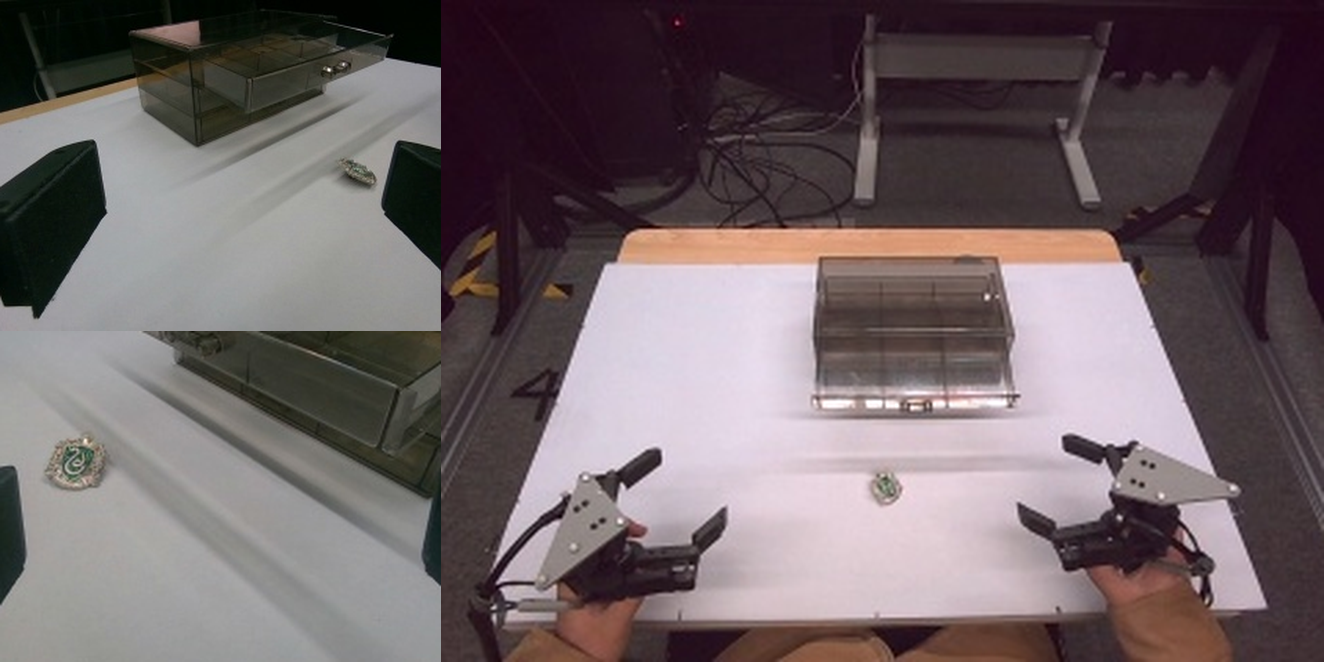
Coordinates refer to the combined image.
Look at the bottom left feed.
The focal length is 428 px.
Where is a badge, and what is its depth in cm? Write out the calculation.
Pixel: (77, 460)
Edge pixels: (50, 462), (104, 462)
Apparent span = 104 - 50 = 54 px
Physical span ≈ 3.3 cm
Depth = focal length · physical span / apparent span = 428 · 3.3 / 54 = 26.2 cm
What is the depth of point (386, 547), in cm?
22.0
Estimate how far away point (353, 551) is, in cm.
21.7
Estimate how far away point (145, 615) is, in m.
0.186
